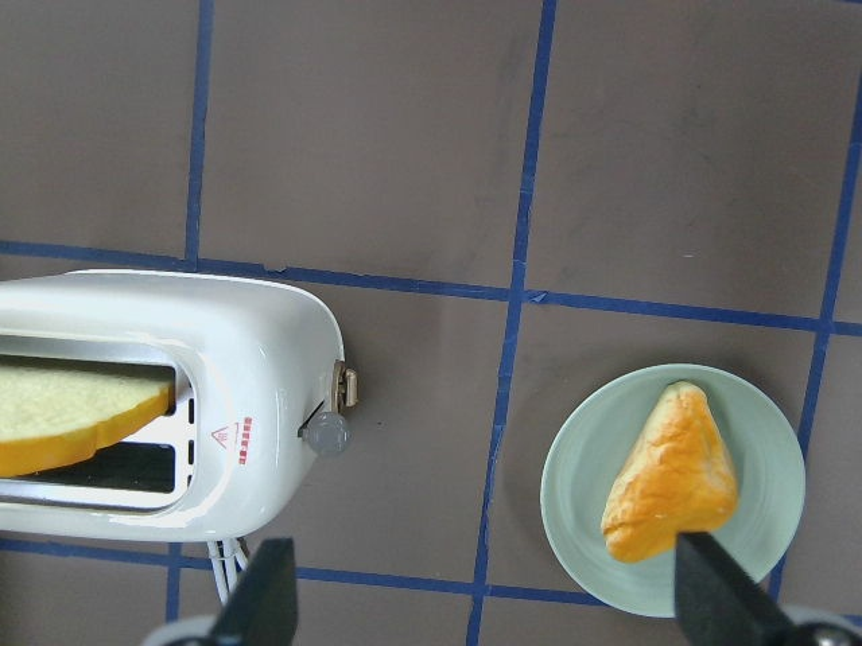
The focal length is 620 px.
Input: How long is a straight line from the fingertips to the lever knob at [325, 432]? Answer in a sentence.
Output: The gap is 18.8 cm.
